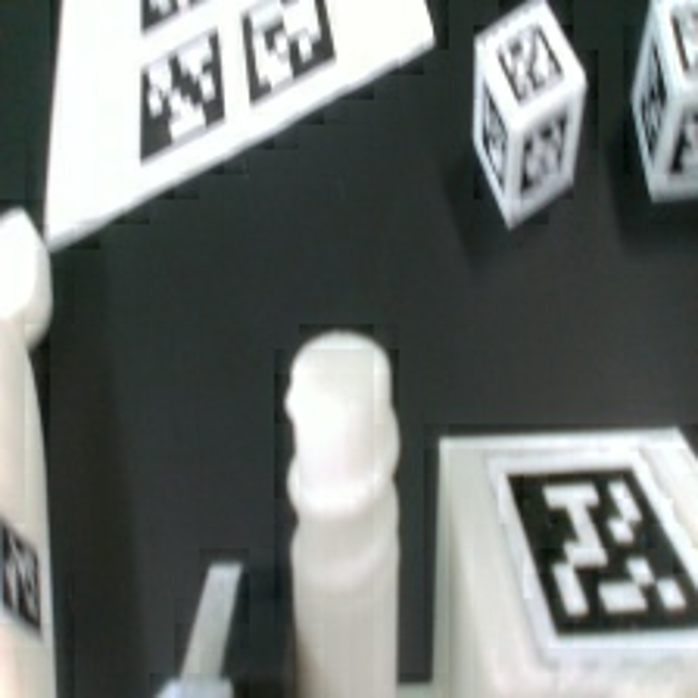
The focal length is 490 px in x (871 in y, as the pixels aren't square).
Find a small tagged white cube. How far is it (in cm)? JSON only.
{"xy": [525, 113], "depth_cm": 18.3}
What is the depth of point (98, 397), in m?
0.22
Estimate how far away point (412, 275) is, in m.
0.21
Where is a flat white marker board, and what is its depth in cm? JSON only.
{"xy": [219, 79], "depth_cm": 26.2}
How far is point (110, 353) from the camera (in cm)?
22.2
